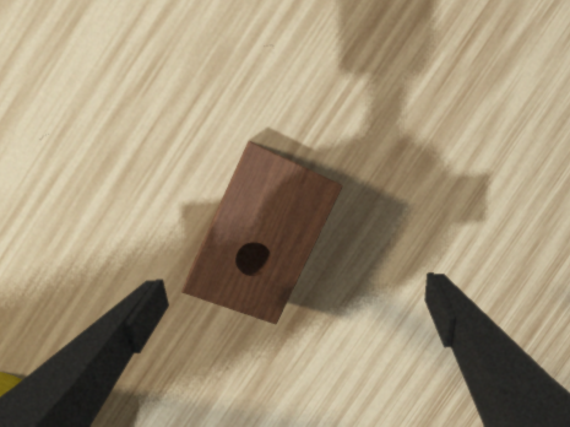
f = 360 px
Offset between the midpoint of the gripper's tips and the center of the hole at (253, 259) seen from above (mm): 11 mm
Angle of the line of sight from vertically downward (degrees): 13 degrees
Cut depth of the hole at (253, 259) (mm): 11 mm
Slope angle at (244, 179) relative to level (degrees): 0 degrees
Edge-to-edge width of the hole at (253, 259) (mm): 13 mm
